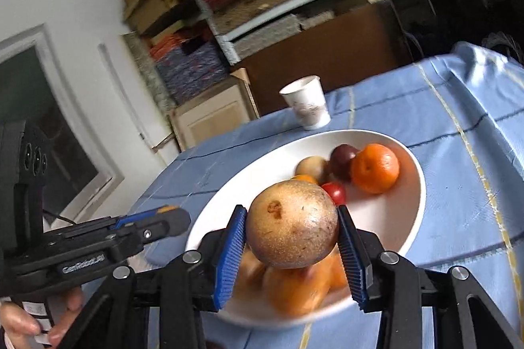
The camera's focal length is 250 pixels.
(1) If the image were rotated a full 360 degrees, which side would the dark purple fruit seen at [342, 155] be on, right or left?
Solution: right
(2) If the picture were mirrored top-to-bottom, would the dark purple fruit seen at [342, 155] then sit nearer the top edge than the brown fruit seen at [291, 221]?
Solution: no
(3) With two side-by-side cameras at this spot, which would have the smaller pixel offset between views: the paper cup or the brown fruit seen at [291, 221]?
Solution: the paper cup
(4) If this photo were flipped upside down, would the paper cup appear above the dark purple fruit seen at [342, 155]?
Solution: no
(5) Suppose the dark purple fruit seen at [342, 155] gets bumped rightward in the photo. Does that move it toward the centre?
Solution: no
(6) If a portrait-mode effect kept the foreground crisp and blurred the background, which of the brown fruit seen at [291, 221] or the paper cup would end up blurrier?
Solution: the paper cup
